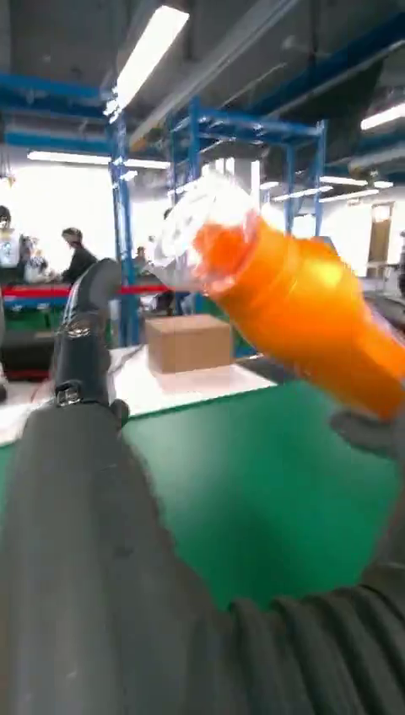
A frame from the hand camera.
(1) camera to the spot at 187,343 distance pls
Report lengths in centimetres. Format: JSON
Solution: {"value_cm": 100.7}
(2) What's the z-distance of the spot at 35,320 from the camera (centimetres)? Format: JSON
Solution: {"value_cm": 222.1}
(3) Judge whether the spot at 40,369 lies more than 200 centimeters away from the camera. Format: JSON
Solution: {"value": false}
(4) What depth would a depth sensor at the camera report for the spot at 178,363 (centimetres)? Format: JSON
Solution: {"value_cm": 101.0}
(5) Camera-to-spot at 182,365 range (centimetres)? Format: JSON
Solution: {"value_cm": 101.6}
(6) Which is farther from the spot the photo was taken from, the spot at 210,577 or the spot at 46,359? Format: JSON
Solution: {"value": "spot at 46,359"}
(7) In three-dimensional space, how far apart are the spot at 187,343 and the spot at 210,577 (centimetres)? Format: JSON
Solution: {"value_cm": 69.0}
